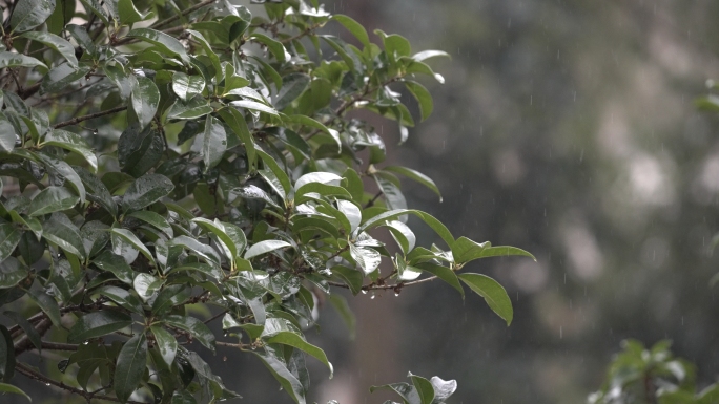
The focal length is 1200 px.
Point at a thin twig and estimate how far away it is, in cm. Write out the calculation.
Location: (384, 285)
Endpoints: (330, 285), (436, 278)
Span in pixels = √((436 − 330)² + (285 − 278)²) = 106 px
Physical span ≈ 11.6 cm
Distance = focal length × physical span / span in pixels = 1200 × 11.6 / 106 = 131.3 cm
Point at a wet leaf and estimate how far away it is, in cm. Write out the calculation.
Location: (302, 346)
Endpoints: (275, 334), (333, 370)
Span in pixels = √((333 − 275)² + (370 − 334)²) = 68 px
Physical span ≈ 6.8 cm
Distance = focal length × physical span / span in pixels = 1200 × 6.8 / 68 = 120.0 cm
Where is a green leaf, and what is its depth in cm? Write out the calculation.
Location: (409, 211)
Endpoints: (367, 219), (451, 233)
Span in pixels = √((451 − 367)² + (233 − 219)²) = 85 px
Physical span ≈ 8.9 cm
Distance = focal length × physical span / span in pixels = 1200 × 8.9 / 85 = 125.6 cm
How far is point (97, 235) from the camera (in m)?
1.216
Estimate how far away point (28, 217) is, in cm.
112.7
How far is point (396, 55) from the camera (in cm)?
156.7
